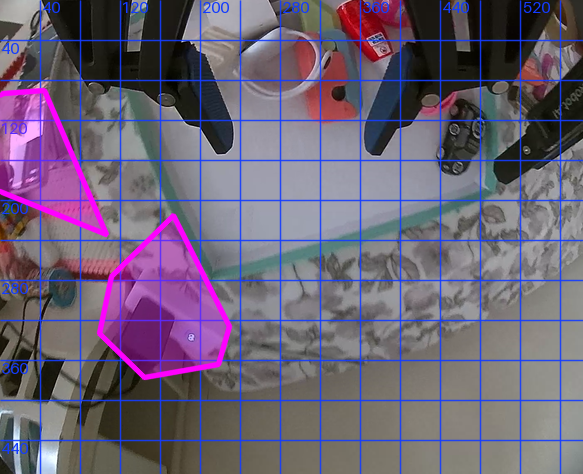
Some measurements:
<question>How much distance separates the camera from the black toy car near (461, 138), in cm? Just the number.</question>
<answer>17.3</answer>
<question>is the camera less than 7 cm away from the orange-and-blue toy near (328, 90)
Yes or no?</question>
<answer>no</answer>
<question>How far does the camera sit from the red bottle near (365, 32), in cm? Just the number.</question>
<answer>13.3</answer>
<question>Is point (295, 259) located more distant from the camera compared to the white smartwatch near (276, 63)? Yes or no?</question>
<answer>yes</answer>
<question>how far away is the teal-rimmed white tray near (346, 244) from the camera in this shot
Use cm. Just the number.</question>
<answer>21.0</answer>
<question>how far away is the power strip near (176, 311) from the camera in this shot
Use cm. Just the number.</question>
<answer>24.0</answer>
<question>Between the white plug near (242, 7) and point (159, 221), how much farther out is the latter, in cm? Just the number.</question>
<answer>10.4</answer>
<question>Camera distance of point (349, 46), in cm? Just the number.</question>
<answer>14.1</answer>
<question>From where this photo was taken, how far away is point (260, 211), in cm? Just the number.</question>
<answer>21.8</answer>
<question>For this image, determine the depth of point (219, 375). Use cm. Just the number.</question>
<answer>35.2</answer>
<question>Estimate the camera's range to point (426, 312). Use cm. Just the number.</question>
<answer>31.6</answer>
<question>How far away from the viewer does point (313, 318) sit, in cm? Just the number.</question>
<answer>29.2</answer>
